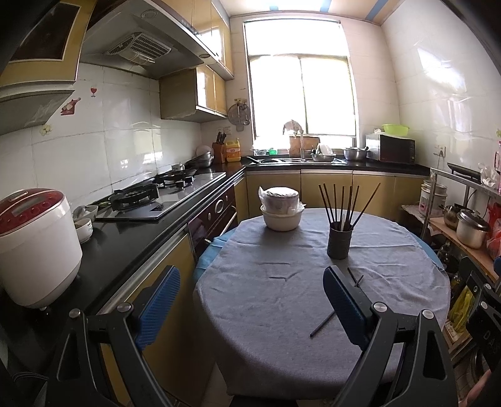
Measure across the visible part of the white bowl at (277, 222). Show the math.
Physical size ≈ 15.1 cm
Edges: (263, 218), (300, 220)
Size in pixels = √((300 − 263)² + (220 − 218)²) = 37 px
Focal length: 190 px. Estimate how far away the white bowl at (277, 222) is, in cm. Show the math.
Depth = focal length × physical size ÷ size in pixels = 190 × 15.1 ÷ 37 = 77.5 cm
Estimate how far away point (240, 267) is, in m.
0.580
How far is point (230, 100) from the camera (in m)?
1.769
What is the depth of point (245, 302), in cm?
44.3
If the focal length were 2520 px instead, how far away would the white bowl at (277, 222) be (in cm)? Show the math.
Depth = focal length × physical size ÷ size in pixels = 2520 × 15.1 ÷ 37 = 1028.4 cm
